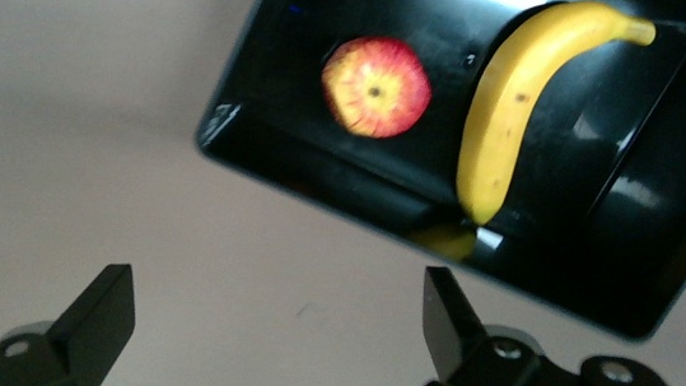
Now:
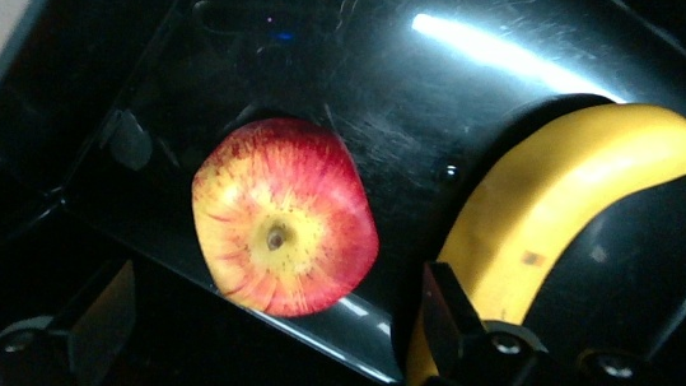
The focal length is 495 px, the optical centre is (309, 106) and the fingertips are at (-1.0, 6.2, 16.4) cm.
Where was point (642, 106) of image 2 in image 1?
[582, 2]
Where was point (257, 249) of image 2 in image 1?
[367, 97]
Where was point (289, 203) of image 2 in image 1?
[380, 71]
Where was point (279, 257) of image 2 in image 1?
[378, 101]
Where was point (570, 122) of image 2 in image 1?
[537, 18]
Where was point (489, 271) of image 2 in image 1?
[496, 109]
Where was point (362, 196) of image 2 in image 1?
[418, 65]
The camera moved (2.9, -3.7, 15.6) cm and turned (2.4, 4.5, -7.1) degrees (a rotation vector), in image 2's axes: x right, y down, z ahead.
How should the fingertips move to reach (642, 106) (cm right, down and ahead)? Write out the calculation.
In image 1: (582, 2)
Lens distortion: small
Corrected for the turn = (582, 2) rotated by (-2.4, -4.5, 7.1) degrees = (541, 58)
Parallax in x = 541 - 642 = -101 px
Pixels from centre = 541 - 309 = 232 px
Depth = (focal length · move right - pixels from centre · move ahead) / parallax = (495 · 2.9 - 232 · 15.6) / (-101) = (1435.5 - 3619.2) / (-101) = -2183.7 / (-101) = 21.6 cm
Right of the camera ≈ 14.7 cm
Down from the camera ≈ 0.0 cm
Offset = (right, down, depth) - fingertips = (14.7, 0.0, 21.6) - (-1.0, 6.2, 16.4) = (15.7, -6.2, 5.2) cm
If I closed now, would that point be between the fingertips? no
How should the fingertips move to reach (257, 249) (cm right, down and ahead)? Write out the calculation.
In image 1: (367, 97)
Lens distortion: small
Corrected for the turn = (367, 97) rotated by (-2.4, -4.5, 7.1) degrees = (327, 122)
Parallax in y = 122 - 249 = -127 px
Pixels from centre = 122 - 106 = 16 px
Depth = (focal length · move down - pixels from centre · move ahead) / parallax = (495 · (-3.7) - 16 · 15.6) / (-127) = (-1831.5 - 249.6) / (-127) = -2081.1 / (-127) = 16.4 cm
Right of the camera = (x - centre x) · depth / focal length = (257 - 309) · 16.4 / 495 = -1.7 cm
Down from the camera = (y - centre y) · depth / focal length = (249 - 106) · 16.4 / 495 = 4.7 cm
Offset = (right, down, depth) - fingertips = (-1.7, 4.7, 16.4) - (-1.0, 6.2, 16.4) = (-0.7, -1.5, 0.0) cm
If I closed now, would that point be between the fingertips? maybe
